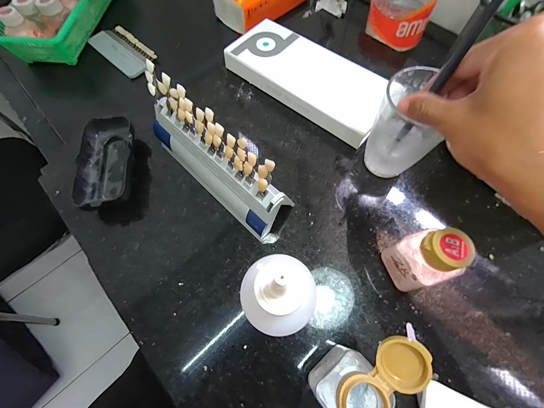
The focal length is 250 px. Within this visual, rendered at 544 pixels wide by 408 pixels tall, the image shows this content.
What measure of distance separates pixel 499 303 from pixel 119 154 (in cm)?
41.9

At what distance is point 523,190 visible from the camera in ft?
0.409

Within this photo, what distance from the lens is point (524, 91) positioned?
12.6 centimetres

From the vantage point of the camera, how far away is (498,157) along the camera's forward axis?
0.131 m

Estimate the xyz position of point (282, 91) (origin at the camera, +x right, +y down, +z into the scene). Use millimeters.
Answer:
(14, -140, 314)

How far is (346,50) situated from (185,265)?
578mm

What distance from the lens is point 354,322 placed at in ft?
0.732

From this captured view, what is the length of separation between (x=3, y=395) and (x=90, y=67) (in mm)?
991

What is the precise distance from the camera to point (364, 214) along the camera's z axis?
266 millimetres

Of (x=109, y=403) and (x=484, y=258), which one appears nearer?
(x=484, y=258)

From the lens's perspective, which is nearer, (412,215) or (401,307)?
(401,307)

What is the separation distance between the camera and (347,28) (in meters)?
0.541

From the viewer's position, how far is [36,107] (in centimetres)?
43.2

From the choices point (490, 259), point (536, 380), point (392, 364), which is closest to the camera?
point (392, 364)

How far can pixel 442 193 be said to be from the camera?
28.0 cm

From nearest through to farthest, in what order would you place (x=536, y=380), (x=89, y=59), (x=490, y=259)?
(x=536, y=380) → (x=490, y=259) → (x=89, y=59)

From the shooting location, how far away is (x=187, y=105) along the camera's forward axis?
0.223 m

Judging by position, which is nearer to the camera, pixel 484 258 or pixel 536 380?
pixel 536 380

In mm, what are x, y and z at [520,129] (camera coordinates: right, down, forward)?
(123, -36, 125)

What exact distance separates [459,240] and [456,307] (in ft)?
0.287

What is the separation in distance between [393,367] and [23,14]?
0.702 meters

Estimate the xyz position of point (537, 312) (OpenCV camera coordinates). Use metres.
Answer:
(0.237, 0.096, 0.226)

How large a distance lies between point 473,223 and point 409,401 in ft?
0.589
